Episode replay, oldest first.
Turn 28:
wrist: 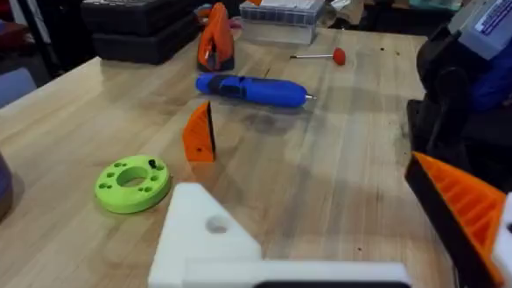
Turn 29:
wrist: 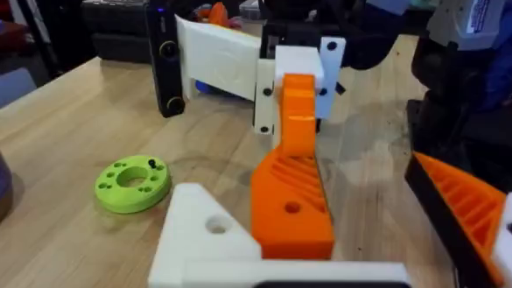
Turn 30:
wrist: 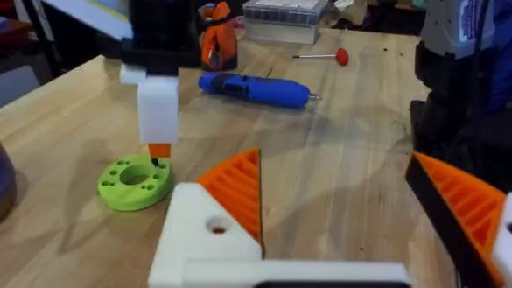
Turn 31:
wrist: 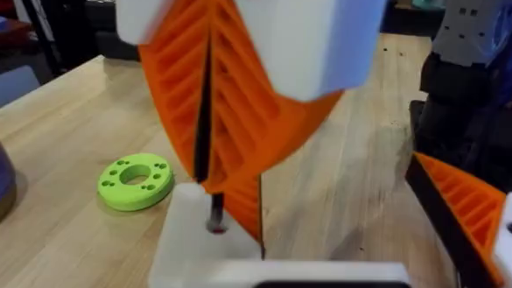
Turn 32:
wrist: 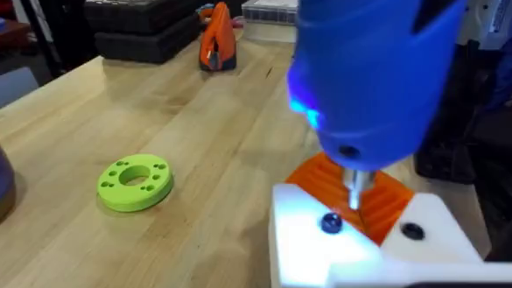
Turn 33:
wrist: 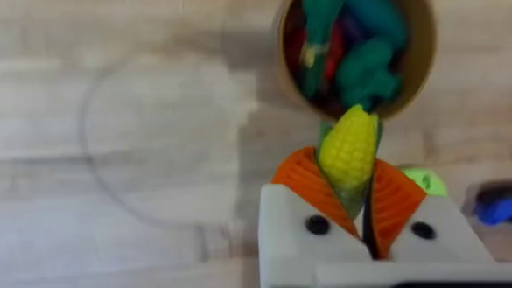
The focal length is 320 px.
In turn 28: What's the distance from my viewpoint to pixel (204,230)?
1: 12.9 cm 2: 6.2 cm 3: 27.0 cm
1
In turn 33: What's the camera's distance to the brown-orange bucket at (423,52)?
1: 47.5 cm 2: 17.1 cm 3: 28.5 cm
3
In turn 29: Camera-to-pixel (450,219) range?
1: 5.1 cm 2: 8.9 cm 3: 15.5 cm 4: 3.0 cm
3
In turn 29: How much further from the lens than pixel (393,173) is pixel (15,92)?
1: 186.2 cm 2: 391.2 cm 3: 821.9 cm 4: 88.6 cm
4
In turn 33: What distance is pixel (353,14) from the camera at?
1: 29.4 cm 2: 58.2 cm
1
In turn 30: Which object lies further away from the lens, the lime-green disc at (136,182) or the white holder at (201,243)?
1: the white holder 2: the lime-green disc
2
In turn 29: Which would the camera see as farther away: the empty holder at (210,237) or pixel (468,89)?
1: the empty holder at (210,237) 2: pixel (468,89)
2
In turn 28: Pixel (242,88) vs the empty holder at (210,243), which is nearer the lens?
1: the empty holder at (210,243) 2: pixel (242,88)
1
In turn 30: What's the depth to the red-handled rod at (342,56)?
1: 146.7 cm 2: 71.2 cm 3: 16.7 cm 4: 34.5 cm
2
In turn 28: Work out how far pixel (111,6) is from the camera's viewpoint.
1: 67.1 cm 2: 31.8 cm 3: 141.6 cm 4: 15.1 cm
1
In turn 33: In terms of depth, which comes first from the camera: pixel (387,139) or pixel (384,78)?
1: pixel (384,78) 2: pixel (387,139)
1
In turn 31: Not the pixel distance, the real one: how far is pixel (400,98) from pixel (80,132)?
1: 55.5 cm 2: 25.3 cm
1
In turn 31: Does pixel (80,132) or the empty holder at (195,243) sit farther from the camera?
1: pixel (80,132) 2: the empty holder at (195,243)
1
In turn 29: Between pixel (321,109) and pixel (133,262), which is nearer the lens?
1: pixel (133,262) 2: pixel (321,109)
2
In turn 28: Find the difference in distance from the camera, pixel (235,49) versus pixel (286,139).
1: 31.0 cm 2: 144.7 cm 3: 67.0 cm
1
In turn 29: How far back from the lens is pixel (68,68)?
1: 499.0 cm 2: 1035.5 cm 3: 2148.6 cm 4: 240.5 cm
4
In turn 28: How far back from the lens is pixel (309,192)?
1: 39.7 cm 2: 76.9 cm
1
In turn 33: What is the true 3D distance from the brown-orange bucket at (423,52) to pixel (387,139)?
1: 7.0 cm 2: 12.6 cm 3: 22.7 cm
2
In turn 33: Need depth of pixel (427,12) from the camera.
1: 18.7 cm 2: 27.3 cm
2
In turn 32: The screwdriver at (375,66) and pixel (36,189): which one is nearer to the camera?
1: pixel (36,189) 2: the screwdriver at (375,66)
2
